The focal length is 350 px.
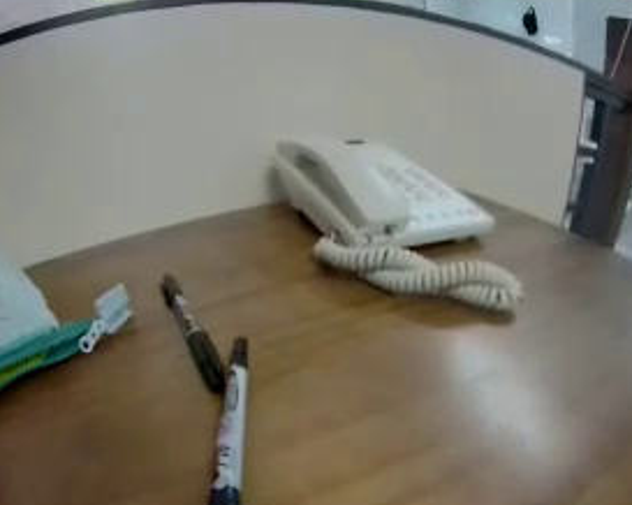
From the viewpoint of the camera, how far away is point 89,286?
0.28m

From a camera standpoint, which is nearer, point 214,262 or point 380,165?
point 214,262

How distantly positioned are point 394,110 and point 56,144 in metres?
0.46

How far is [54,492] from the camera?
0.321 ft

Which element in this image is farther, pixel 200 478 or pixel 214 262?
pixel 214 262

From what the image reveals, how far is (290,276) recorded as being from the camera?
288mm

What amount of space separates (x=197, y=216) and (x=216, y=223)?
0.135ft

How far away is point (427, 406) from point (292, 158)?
308mm

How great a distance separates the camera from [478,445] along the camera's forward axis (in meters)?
0.14

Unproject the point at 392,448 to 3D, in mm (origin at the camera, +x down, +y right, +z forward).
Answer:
(82, 37, 138)

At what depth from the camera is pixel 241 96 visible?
433mm

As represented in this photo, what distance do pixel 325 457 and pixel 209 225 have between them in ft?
1.10

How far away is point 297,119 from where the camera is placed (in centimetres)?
47.8

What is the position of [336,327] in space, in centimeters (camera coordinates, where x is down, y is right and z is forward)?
(4.7, 1.4, 22.3)

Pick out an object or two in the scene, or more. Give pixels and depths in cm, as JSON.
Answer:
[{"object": "black pen", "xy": [223, 434], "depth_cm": 12.8}]

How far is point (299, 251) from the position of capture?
33.6 centimetres

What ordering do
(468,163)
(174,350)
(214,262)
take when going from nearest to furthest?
(174,350), (214,262), (468,163)

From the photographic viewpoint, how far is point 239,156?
0.45m
